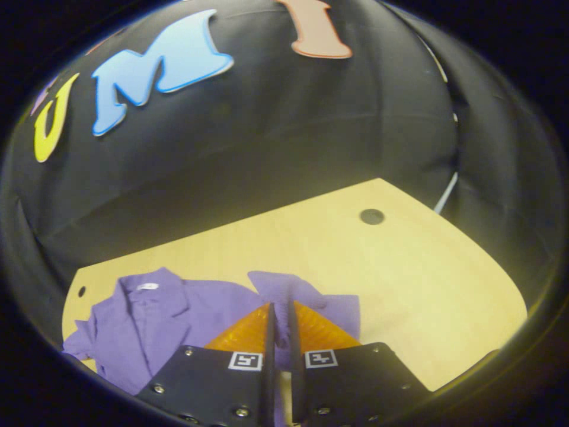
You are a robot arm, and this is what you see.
At what distance from the camera does point (233, 247) appear? Tell me briefly. -> Roughly 15.1 inches from the viewpoint.
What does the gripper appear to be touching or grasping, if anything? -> Part of the garment
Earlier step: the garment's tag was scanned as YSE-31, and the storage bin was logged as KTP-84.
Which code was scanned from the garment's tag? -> YSE-31
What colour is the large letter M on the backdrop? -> Light blue
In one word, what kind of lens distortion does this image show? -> Fisheye
